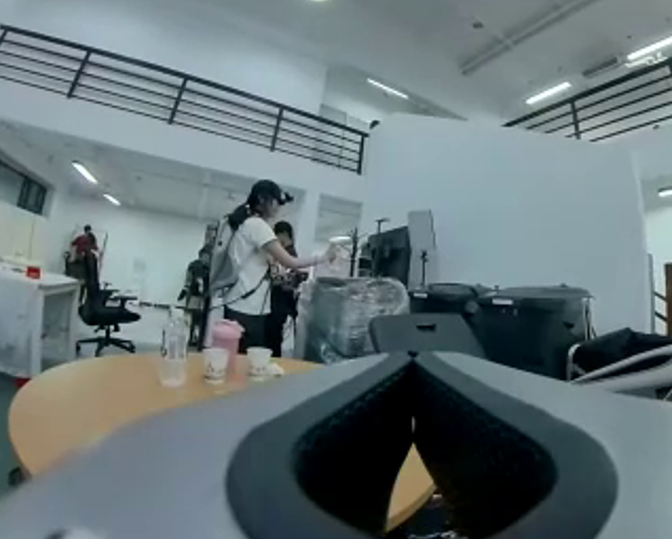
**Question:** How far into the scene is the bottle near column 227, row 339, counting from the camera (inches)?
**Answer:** 39.7in

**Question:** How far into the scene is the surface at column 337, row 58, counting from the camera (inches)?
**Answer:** 195.7in

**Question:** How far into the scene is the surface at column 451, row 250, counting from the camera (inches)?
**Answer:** 121.8in

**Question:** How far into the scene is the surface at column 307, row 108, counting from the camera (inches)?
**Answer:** 197.7in

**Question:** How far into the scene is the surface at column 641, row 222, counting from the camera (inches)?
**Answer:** 57.5in

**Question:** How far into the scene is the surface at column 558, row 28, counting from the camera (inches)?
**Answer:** 155.0in

